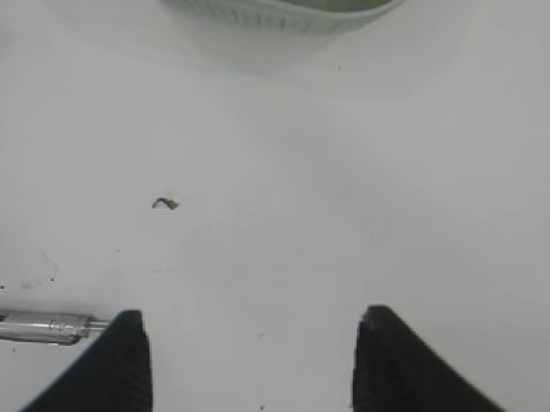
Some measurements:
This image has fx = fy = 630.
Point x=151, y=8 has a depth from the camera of 33.4 centimeters.
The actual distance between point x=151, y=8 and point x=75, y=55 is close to 4.7 centimeters.
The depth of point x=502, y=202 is 34.5 centimeters.
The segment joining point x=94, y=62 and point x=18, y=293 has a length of 13.0 centimeters.
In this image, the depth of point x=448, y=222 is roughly 34.4 centimeters.
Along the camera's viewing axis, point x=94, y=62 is 33.5 centimeters out.
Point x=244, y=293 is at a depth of 34.2 centimeters.
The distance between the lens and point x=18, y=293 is 33.8 centimeters.
